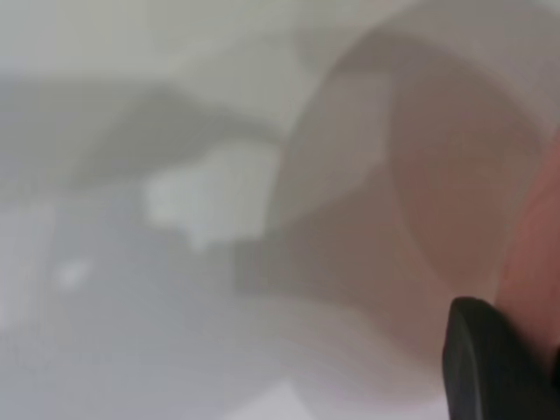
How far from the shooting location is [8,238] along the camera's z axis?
151 millimetres

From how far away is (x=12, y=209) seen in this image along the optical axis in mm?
149

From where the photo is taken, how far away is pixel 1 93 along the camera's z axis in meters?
0.145

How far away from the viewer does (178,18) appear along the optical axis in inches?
6.02
